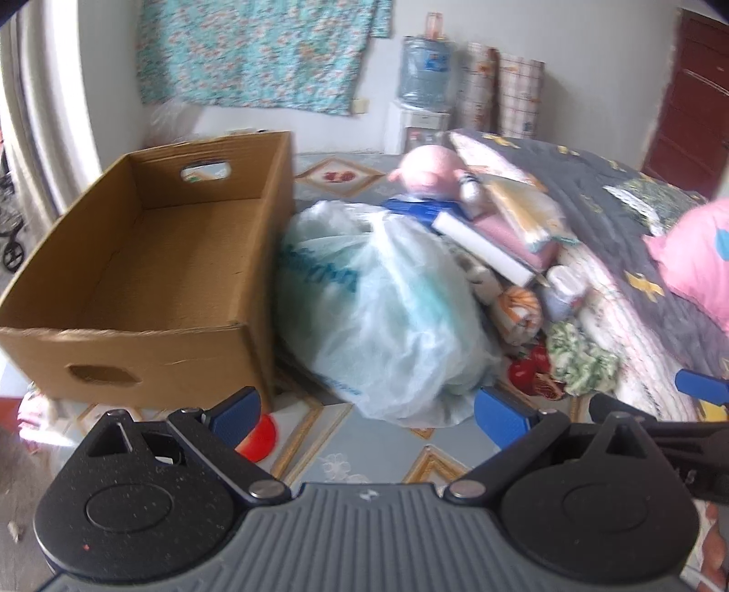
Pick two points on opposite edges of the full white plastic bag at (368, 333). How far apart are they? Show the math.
Real size ≈ 15.4 cm
Edges: (329, 389), (438, 237)
Size in the image = √((438 − 329)² + (389 − 237)²) = 187 px
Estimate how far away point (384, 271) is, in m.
0.246
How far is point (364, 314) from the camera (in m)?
0.230
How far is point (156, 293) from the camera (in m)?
0.358
